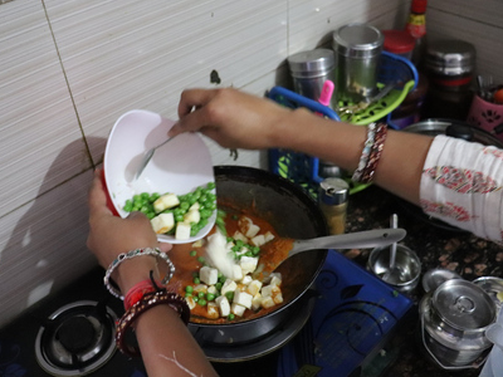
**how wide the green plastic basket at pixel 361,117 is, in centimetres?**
24 cm

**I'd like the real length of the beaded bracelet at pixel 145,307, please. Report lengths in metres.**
0.09 m

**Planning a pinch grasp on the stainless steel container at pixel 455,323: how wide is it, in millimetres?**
104 mm

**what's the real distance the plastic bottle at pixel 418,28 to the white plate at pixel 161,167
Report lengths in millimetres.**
651 mm

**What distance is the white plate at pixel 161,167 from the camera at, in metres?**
1.00 m

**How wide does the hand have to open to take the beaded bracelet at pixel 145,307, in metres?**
0.06 m

